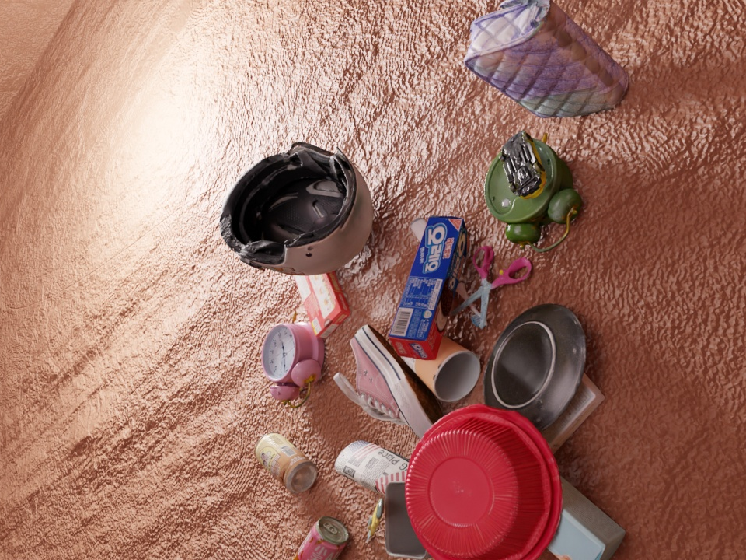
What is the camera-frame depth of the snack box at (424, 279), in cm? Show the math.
Edge pixels: (445, 216), (413, 359)
Real size parallel to the image plane ~ 20.2 cm
Apparent size = sqrt((445 - 413)**2 + (359 - 216)**2) = 147 px
Focal length ~ 710 px
Depth = focal length * real size / apparent size = 710 * 20.2 / 147 = 97.6 cm
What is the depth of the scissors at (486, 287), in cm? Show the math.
Edge pixels: (483, 245), (457, 314)
Real size parallel to the image plane ~ 10.1 cm
Apparent size = sqrt((483 - 457)**2 + (314 - 245)**2) = 74 px
Depth = focal length * real size / apparent size = 710 * 10.1 / 74 = 96.9 cm
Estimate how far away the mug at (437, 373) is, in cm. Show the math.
Edge pixels: (402, 355), (444, 402)
Real size parallel to the image plane ~ 8.9 cm
Apparent size = sqrt((444 - 402)**2 + (402 - 355)**2) = 63 px
Depth = focal length * real size / apparent size = 710 * 8.9 / 63 = 100.3 cm
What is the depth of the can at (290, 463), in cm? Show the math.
Edge pixels: (260, 438), (311, 486)
Real size parallel to the image plane ~ 11.7 cm
Apparent size = sqrt((311 - 260)**2 + (486 - 438)**2) = 70 px
Depth = focal length * real size / apparent size = 710 * 11.7 / 70 = 118.7 cm
